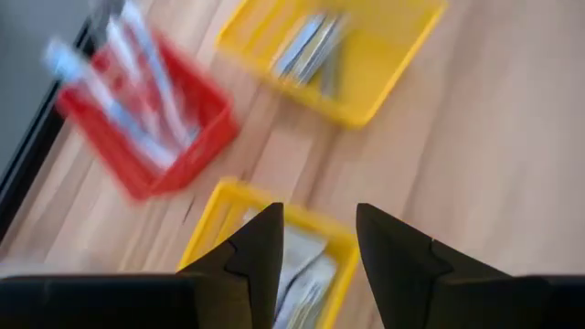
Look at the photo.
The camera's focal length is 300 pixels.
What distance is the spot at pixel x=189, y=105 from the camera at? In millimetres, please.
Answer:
The depth is 278 mm.
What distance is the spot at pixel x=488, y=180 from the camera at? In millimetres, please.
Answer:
The depth is 232 mm.
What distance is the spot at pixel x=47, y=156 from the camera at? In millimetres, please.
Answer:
The depth is 339 mm.
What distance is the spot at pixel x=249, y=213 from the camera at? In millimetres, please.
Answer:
The depth is 227 mm.
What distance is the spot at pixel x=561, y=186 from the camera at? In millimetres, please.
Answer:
The depth is 220 mm.
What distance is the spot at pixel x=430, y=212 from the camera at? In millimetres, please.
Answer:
The depth is 236 mm.
